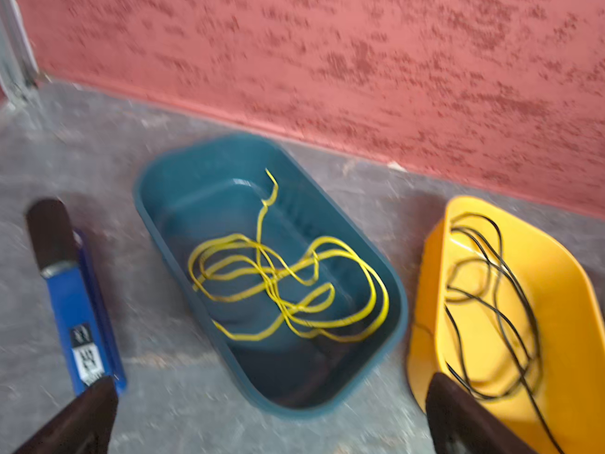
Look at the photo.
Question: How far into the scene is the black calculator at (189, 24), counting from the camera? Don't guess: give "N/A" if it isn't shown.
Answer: N/A

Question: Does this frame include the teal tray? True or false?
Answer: true

